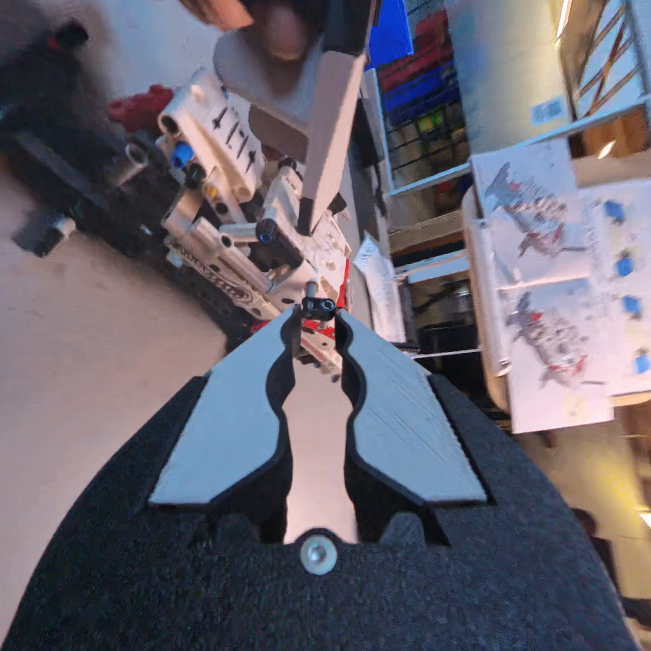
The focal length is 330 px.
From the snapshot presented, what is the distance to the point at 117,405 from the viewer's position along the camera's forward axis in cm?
14.6

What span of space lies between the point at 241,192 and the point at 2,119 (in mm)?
82

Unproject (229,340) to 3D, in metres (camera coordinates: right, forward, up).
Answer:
(-0.064, 0.217, -0.011)

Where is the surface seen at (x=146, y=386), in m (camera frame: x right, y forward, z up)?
(-0.089, 0.160, -0.031)

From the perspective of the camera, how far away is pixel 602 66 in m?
3.54

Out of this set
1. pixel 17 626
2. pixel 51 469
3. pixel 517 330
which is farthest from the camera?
pixel 517 330

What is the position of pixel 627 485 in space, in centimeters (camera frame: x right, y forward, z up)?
(298.5, 320.3, -160.4)

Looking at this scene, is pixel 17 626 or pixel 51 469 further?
pixel 51 469

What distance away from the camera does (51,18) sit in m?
0.16

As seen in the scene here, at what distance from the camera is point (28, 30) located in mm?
148

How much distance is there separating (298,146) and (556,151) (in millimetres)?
444

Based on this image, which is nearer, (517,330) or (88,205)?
(88,205)

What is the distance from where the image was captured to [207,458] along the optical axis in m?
0.07

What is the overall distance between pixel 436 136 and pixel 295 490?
5235 millimetres

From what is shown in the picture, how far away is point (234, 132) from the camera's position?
0.13 m

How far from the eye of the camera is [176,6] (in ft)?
0.78

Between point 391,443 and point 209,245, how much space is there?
10.4cm

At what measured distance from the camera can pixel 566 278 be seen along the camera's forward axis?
45.2 cm

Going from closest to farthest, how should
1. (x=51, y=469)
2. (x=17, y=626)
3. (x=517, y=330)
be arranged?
(x=17, y=626) → (x=51, y=469) → (x=517, y=330)

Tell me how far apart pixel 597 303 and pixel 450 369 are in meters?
1.98

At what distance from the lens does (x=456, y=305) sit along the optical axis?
4611mm

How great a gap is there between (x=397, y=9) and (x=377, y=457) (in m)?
0.73
